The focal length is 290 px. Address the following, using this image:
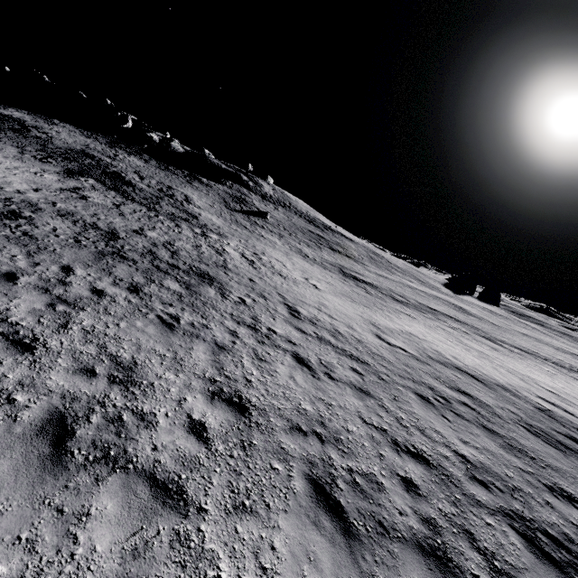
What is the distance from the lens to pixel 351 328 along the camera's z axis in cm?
1388

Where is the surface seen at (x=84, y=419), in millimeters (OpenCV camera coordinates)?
(-3088, 1970, 4363)

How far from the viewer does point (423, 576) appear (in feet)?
13.1

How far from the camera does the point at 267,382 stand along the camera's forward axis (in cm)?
699

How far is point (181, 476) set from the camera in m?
4.07

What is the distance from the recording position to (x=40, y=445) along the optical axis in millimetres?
3793

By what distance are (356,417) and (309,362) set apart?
231 cm

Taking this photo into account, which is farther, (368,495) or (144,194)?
(144,194)

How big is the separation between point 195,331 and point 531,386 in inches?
675

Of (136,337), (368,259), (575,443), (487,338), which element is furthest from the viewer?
(368,259)

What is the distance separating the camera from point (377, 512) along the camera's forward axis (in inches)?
184

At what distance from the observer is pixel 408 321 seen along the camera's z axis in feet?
67.5

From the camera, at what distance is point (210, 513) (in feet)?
12.3

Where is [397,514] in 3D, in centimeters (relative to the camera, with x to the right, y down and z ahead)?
(180, 372, 477)

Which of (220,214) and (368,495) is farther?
(220,214)

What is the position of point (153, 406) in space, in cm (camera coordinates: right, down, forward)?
(-237, 206, 504)

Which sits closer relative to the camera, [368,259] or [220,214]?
[220,214]

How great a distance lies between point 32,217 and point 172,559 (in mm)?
15369

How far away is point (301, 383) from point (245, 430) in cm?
246

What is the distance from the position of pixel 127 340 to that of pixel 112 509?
3.87 m

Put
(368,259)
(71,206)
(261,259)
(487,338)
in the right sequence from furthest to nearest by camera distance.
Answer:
(368,259)
(487,338)
(261,259)
(71,206)

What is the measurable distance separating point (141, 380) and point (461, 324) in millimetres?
29936

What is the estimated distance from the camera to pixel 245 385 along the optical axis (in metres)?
6.56
